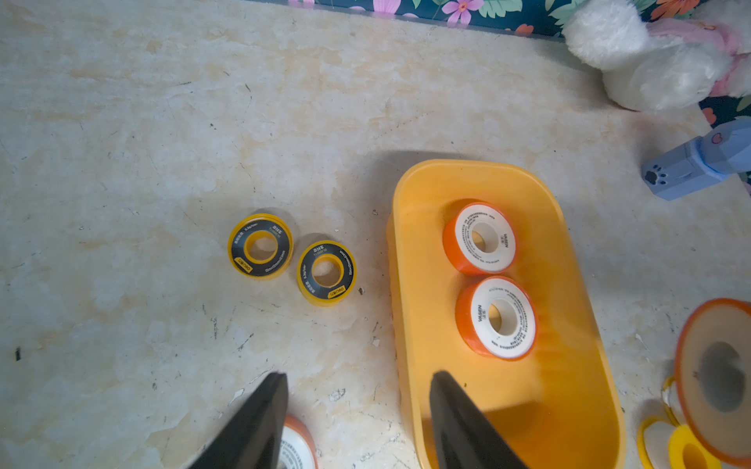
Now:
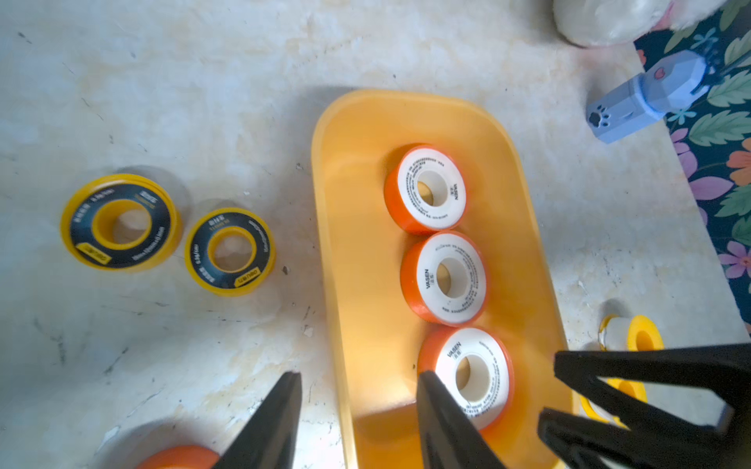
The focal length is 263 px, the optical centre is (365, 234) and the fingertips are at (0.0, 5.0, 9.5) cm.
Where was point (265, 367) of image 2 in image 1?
[342, 365]
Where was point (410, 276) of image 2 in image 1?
[464, 309]
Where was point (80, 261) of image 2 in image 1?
[235, 269]
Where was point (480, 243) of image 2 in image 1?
[529, 290]
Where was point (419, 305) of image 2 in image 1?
[471, 335]
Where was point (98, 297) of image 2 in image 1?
[238, 295]
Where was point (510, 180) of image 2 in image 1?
[555, 234]
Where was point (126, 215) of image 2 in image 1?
[259, 241]
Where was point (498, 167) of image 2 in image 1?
[544, 222]
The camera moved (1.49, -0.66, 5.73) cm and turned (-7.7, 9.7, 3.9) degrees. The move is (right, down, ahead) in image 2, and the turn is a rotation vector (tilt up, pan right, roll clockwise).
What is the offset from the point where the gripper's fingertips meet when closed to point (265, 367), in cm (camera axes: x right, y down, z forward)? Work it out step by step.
Same point in image 1: (342, 365)
Lens distortion: small
Without the rotation = (342, 365) rotated by (7.7, -9.7, -3.9) degrees = (306, 329)
Parallax in x = 306 - 265 = 41 px
Pixels from centre = 306 - 365 = -59 px
Depth = (focal length * move right - pixels from centre * move ahead) / parallax = (263 * 1.49 - (-59) * 5.73) / 41 = (391.87 - (-338.07)) / 41 = 729.94 / 41 = 17.8 cm
Right of the camera ~ -6.8 cm
Down from the camera ~ 8.5 cm
From the fingertips = (right, down, depth) - fingertips = (-6.8, 8.5, 17.8) - (0.0, 5.0, 9.5) = (-6.8, 3.5, 8.3) cm
Would the fingertips close on that exact spot? no
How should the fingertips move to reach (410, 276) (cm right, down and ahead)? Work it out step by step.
Same point in image 1: (464, 309)
Lens distortion: small, but non-square pixels can throw off triangulation
Depth ~ 20.3 cm
Right of the camera ~ 3.5 cm
Down from the camera ~ 3.0 cm
From the fingertips = (right, down, depth) - fingertips = (3.5, 3.0, 20.3) - (0.0, 5.0, 9.5) = (3.5, -2.0, 10.8) cm
Would the fingertips close on that exact spot? no
